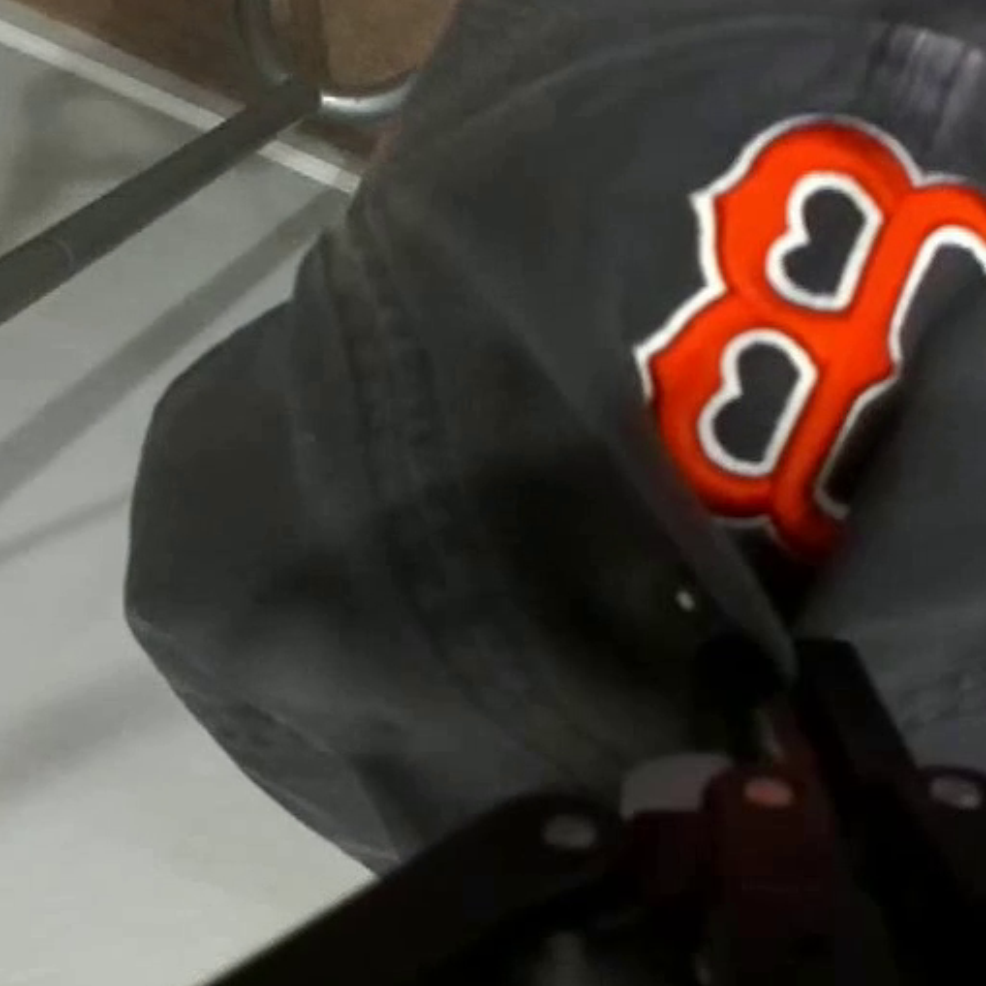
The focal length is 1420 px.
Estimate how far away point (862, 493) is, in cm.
17.7
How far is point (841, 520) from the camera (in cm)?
17.9
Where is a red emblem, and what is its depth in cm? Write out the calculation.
Pixel: (802, 328)
Opposite edges: (693, 492), (897, 142)
Size in pixels = sqrt((897 - 693)^2 + (492 - 142)^2) = 405 px
True size: about 5.0 cm
Depth = focal length * true size / size in pixels = 1420 * 5.0 / 405 = 17.5 cm
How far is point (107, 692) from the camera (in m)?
0.737
